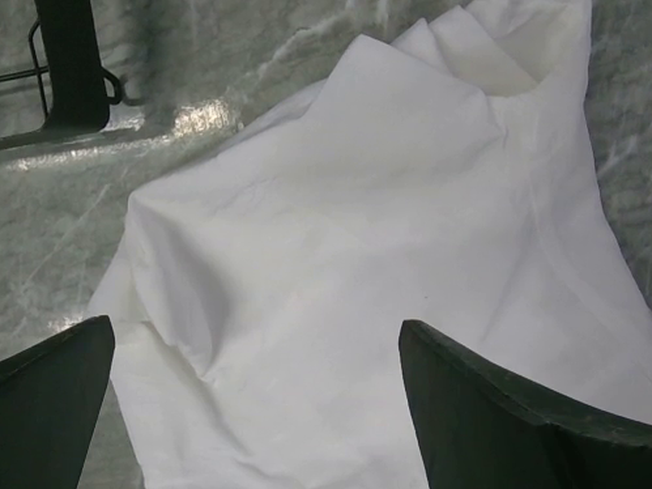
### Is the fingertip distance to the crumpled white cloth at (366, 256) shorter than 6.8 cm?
No

